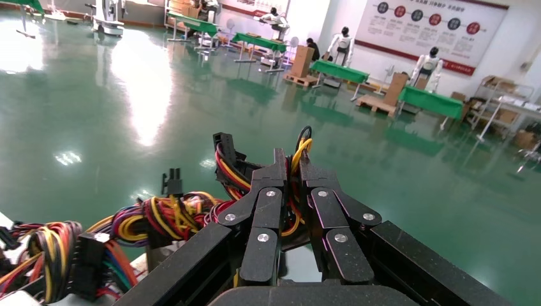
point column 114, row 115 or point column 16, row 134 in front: point column 16, row 134
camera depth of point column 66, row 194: 1.71 m
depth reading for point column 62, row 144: 2.16 m
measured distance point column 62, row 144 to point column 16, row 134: 0.32 m
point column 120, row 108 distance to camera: 3.00 m
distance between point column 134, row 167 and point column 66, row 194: 0.50 m
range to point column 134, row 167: 2.14 m
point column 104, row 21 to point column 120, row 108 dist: 4.78 m
